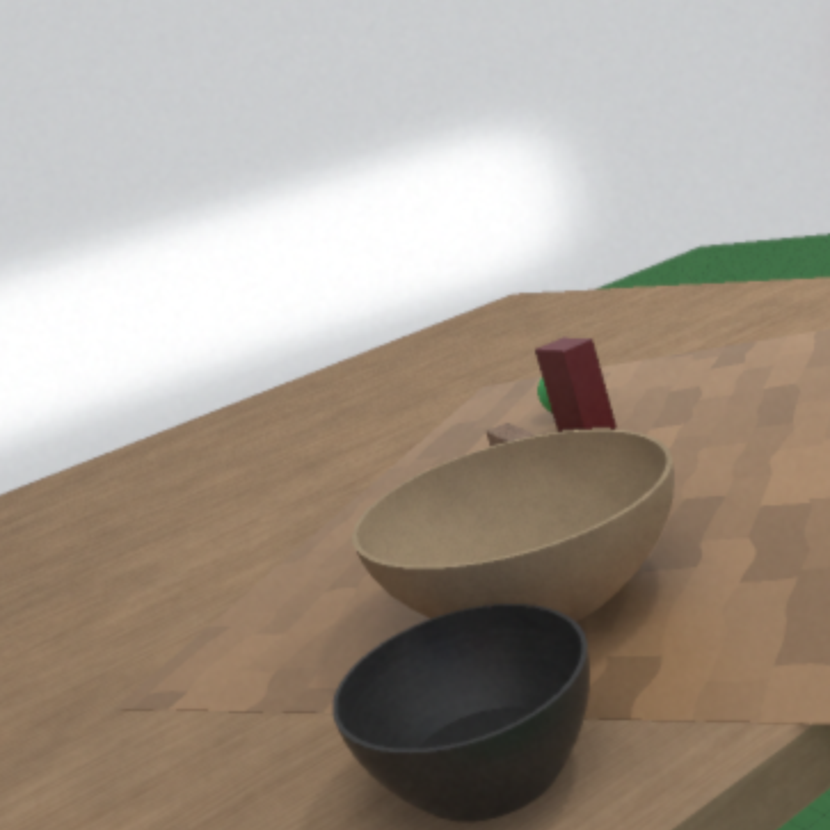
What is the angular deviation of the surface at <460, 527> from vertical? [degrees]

~39°

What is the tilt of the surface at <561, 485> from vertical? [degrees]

~34°

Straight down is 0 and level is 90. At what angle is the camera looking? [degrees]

~76°

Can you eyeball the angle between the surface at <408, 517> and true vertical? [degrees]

~22°

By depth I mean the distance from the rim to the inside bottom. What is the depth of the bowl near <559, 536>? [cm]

~5 centimeters

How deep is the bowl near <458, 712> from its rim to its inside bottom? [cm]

~4 centimeters

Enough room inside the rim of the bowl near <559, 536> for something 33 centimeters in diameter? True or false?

false

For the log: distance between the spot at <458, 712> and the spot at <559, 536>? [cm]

~16 centimeters

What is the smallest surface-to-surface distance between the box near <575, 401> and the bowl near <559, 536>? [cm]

~15 centimeters

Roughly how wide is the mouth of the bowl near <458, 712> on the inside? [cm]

~9 centimeters

